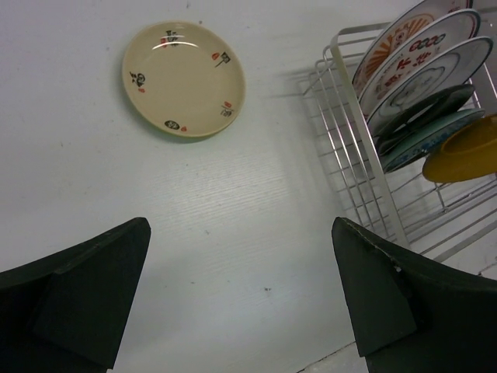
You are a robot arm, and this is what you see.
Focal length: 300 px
Distance from the fingertips to the white plate at (456, 27): 0.38m.
In the pointing direction, the distance still to close between the jaws and the yellow plate at (467, 157) is 0.17m.
The approach-axis offset between the TCP and the tan plate at (183, 79) is 0.27m.
